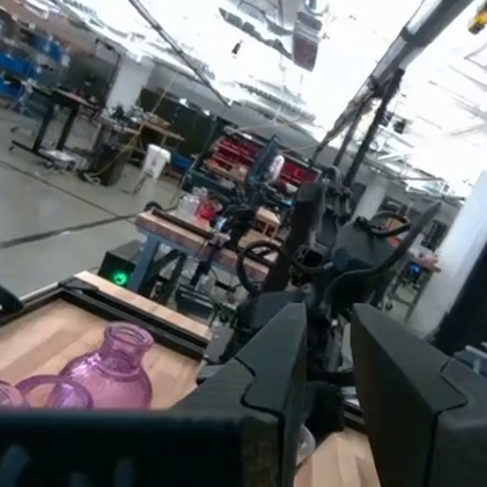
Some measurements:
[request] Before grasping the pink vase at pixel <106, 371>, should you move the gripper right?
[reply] no
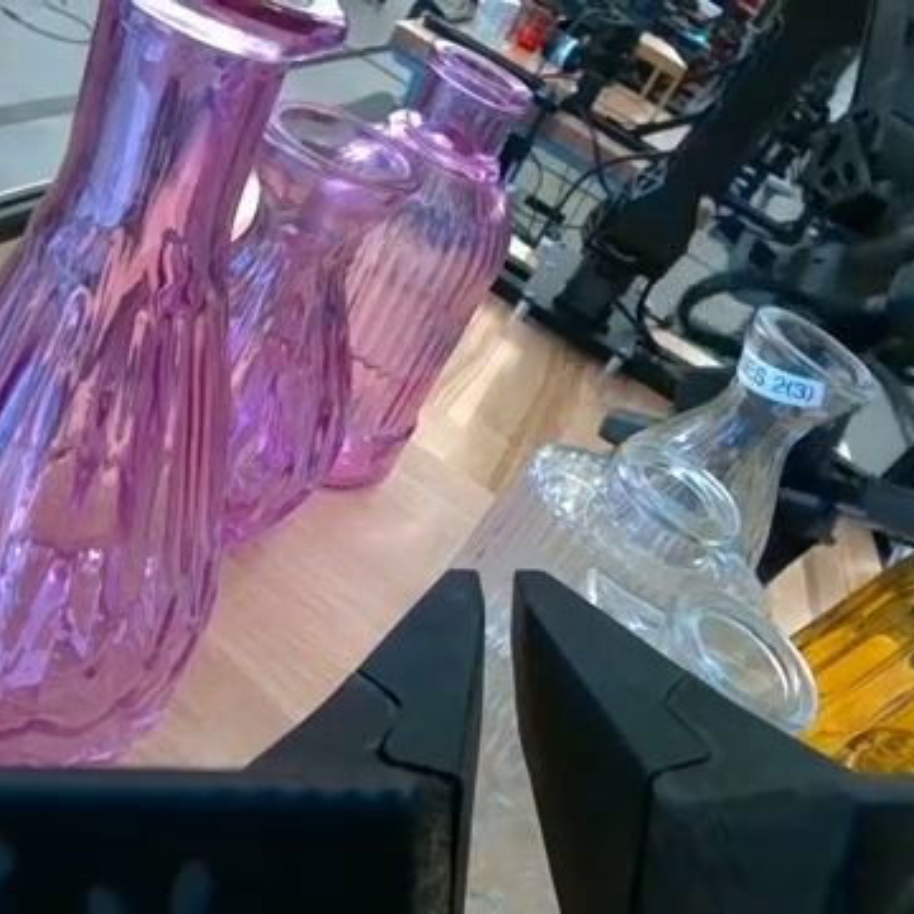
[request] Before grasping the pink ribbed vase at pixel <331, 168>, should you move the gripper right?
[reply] no
